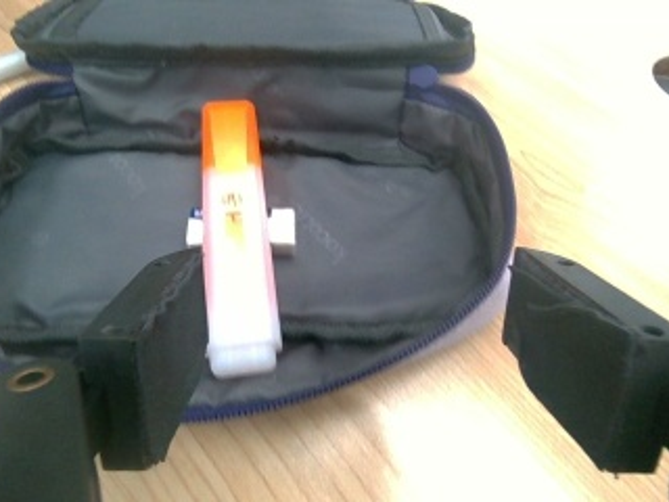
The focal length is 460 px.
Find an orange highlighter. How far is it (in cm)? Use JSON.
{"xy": [239, 270], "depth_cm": 15.6}
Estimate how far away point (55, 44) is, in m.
0.200
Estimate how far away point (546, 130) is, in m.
0.245
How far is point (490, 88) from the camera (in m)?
0.259
